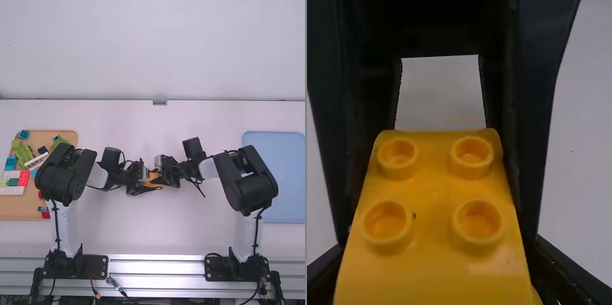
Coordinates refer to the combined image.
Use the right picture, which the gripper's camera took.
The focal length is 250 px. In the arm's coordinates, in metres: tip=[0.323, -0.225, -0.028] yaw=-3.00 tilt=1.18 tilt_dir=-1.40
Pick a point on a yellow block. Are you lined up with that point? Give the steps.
Yellow block: pixel (435, 210)
Where the gripper would land if lowered vertically: (441, 244)
Offset right in the picture ≈ 0.001 m
Offset up in the picture ≈ -0.005 m, ignoring height (the point only appears above the landing spot because of the viewpoint)
Picture right, in the arm's axes = (cos(yaw), sin(yaw)) = (cos(-3.00), sin(-3.00)) = (-0.990, -0.141)
Picture up, in the arm's axes = (-sin(yaw), cos(yaw)) = (0.141, -0.990)
Move = offset right × picture right + offset up × picture up = 0.001 × (-0.990, -0.141) + (-0.005) × (0.141, -0.990) = (-0.002, 0.005) m
New position = tip + move = (0.323, -0.225) + (-0.002, 0.005) = (0.321, -0.220) m
Length of the move = √((-0.002)² + 0.005²) = 0.005 m
Lined up (within 0.02 m)? 0.005 < 0.02, so yes
